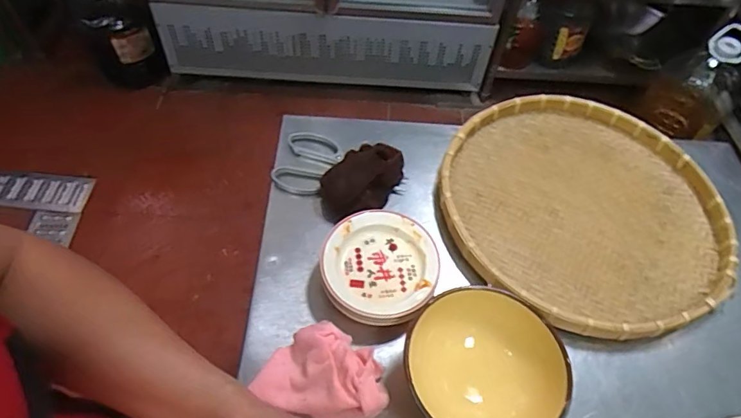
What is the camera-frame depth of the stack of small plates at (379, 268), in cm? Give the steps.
Edge pixels: (319, 268), (440, 268)
Physical span across the line of sight ~ 16.6 cm
Span in pixels = 440 - 319 = 121 px
Focal length ~ 490 px
Depth = focal length * physical span / span in pixels = 490 * 16.6 / 121 = 67.2 cm
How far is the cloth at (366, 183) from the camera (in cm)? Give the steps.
Edge pixels: (320, 179), (402, 179)
Physical span across the line of sight ~ 12.7 cm
Span in pixels = 402 - 320 = 82 px
Depth = focal length * physical span / span in pixels = 490 * 12.7 / 82 = 75.9 cm
